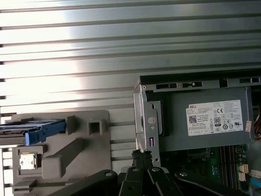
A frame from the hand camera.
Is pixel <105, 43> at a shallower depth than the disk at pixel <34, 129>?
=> No
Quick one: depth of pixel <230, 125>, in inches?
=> 8.6 in
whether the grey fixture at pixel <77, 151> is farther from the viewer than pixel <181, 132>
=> Yes
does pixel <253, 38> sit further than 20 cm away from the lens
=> Yes
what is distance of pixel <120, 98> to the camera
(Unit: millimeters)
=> 373 mm
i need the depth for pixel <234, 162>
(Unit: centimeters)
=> 35.5 cm
